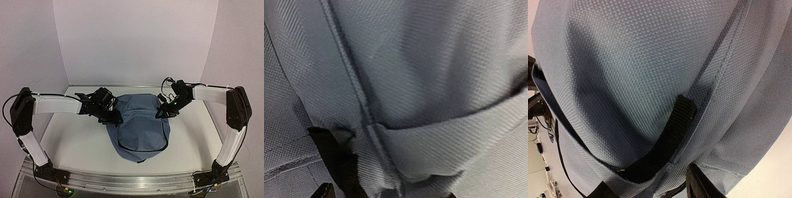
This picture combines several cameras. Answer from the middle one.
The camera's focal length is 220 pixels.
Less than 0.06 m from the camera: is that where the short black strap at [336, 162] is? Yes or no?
no
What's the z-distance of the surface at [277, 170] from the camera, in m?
0.107 m
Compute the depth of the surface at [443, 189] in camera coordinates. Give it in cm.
8.4 cm
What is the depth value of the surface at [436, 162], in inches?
3.2 in
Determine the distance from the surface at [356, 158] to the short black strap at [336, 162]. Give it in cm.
1.1 cm
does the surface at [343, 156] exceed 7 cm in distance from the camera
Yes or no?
yes
